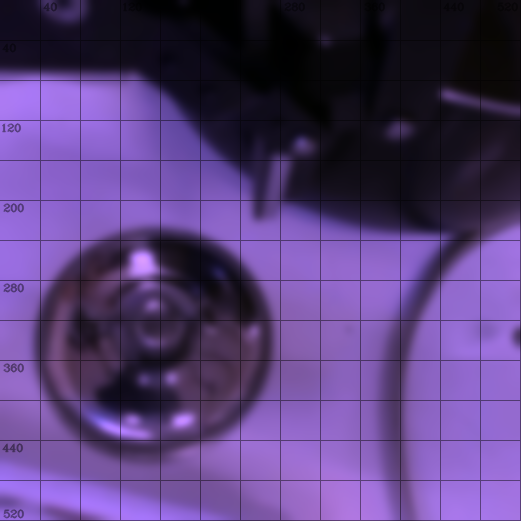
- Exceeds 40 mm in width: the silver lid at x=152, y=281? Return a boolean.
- true
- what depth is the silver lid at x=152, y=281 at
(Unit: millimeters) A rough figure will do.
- 221 mm
